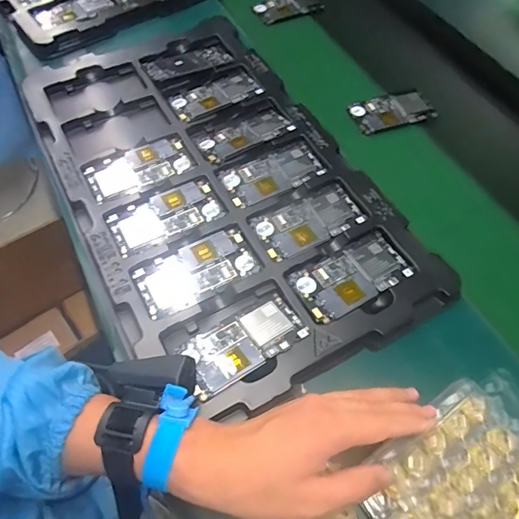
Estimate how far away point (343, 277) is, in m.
0.450
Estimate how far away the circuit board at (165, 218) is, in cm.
49.5
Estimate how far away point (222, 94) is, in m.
0.593
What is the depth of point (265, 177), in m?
0.531
